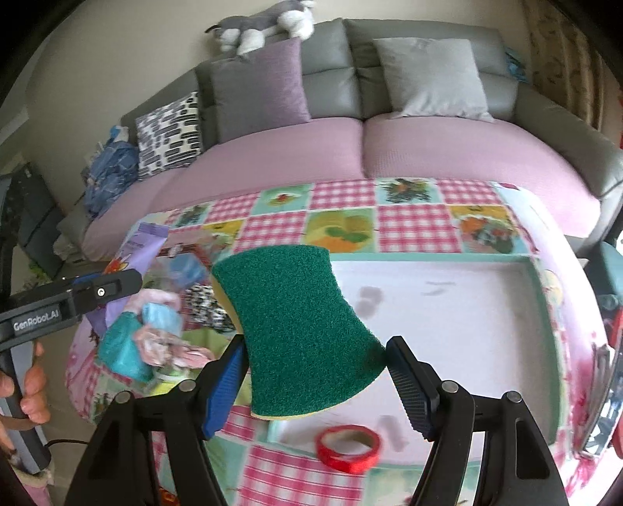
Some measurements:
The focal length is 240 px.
Input: Is the red tape roll near (x=348, y=448) in excess of 40 cm from the lens? (yes/no)
Output: No.
Input: Quick sanity check: the sponge near (x=300, y=334) more than 20 cm out from the camera? (yes/no)
Output: No.
Input: which one closer to camera, the spot at (x=470, y=252) or the spot at (x=354, y=332)?
Output: The spot at (x=354, y=332).
Input: Depth comparison between the spot at (x=292, y=157) and the spot at (x=218, y=286): which is farther?
Output: The spot at (x=292, y=157).
Input: What's the depth of the spot at (x=266, y=399) in this frame?
Output: 9 cm.
